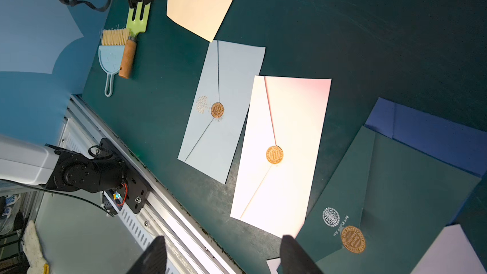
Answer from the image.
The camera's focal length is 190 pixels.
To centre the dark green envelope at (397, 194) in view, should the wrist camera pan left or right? right
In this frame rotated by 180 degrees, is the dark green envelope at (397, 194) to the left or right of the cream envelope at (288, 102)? left
